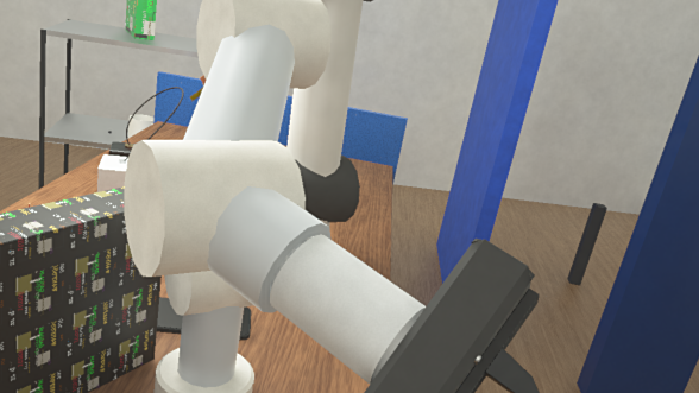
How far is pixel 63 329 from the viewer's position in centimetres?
59.2

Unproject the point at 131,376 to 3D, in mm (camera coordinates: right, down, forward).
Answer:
(-242, 200, 686)

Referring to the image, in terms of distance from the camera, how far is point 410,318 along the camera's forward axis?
1.033ft

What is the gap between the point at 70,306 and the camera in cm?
59.0

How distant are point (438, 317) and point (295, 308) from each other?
0.248 feet

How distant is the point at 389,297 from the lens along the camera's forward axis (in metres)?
0.323

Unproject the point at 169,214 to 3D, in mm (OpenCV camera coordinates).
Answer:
(-95, 9, 331)

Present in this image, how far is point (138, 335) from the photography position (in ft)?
2.251

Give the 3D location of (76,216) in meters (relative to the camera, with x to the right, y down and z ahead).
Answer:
(-0.256, 0.019, 0.581)

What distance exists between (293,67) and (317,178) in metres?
0.439

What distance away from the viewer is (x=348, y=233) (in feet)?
3.937

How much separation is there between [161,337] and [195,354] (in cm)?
15.9

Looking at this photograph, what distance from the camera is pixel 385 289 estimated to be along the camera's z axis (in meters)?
0.327

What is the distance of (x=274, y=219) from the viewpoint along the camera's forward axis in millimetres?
344

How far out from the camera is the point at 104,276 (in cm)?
61.5
